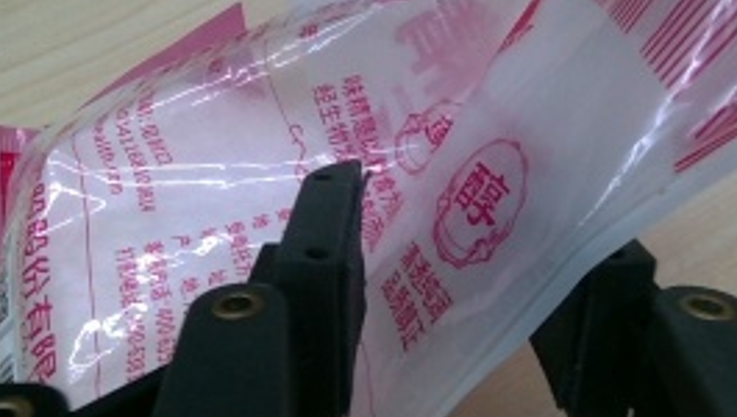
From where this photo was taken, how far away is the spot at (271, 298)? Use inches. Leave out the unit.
2.9
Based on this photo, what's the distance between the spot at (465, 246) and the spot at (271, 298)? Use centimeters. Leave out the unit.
3.2
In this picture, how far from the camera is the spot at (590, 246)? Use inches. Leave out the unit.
3.0
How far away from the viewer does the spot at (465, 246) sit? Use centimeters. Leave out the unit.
9.1
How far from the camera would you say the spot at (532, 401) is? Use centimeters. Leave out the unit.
13.1
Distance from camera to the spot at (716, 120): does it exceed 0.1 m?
nope
